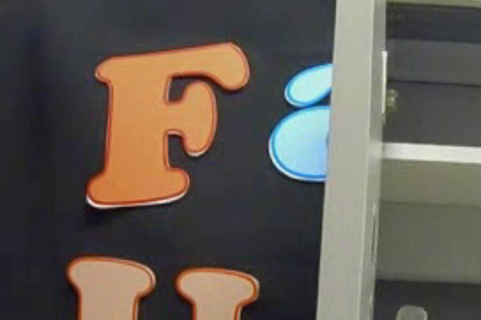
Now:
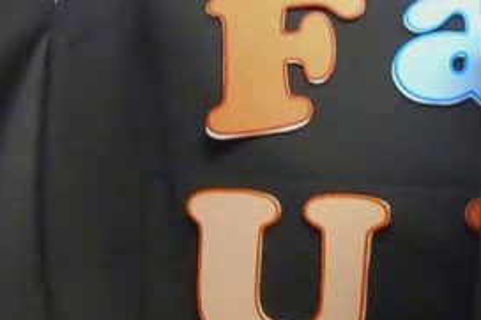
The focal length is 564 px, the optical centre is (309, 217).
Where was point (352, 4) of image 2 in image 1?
[236, 74]
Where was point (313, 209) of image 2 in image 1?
[186, 281]
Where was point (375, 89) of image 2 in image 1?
[252, 163]
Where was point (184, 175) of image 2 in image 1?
[66, 242]
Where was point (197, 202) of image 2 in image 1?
[76, 269]
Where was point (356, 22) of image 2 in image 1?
[238, 93]
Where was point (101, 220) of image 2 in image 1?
out of view
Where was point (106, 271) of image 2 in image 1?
out of view
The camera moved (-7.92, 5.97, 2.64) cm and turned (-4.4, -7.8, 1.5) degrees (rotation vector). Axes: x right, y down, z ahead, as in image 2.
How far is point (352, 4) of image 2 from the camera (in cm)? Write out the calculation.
Same point in image 1: (236, 74)
Lens distortion: too large to triangulate
Estimated depth ≈ 84.1 cm
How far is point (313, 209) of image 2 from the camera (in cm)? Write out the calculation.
Same point in image 1: (186, 281)
Lens distortion: too large to triangulate
Estimated depth ≈ 82.5 cm
